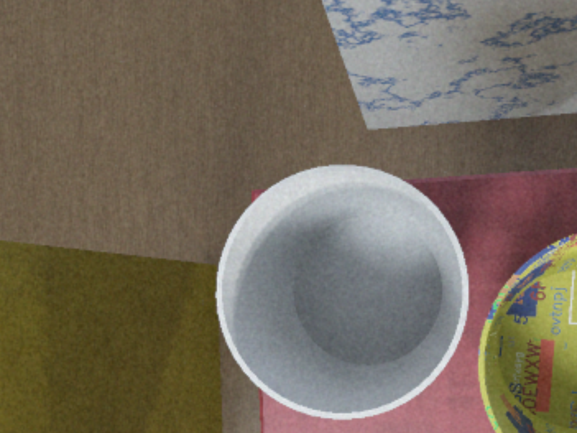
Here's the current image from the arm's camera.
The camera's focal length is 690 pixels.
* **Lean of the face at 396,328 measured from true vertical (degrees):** 90
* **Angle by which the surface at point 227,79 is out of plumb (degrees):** 90
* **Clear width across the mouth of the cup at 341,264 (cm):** 6.5
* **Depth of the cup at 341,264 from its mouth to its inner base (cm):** 9.1
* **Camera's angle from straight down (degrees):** 13
